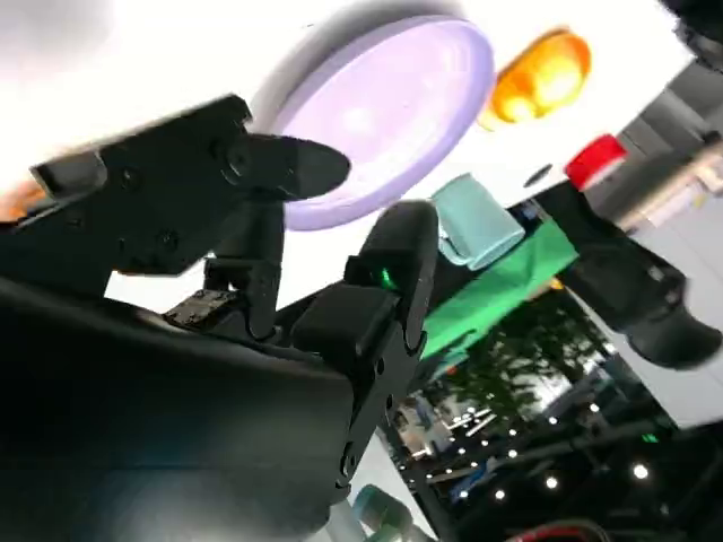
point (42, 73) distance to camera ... 0.176 metres
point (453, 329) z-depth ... 1.050 metres
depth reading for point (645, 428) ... 4.099 metres
